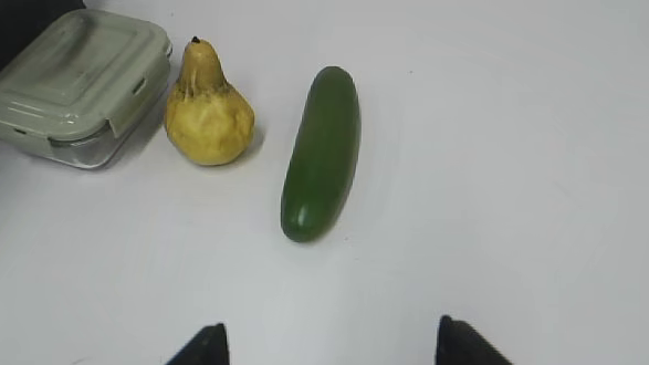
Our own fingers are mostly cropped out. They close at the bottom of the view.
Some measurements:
For this frame, decide whether the end effector is aligned with the cucumber to within 1.3 cm. True or false?

False.

left or right of the jaws: the pear

Left.

In the approach direction, what's the distance between the fingertips and the pear? A rough figure will do.

Around 30 cm.

Question for the scene: gripper goes 60 cm ahead in its facing direction — is the cucumber still beyond it? True or false?

False.

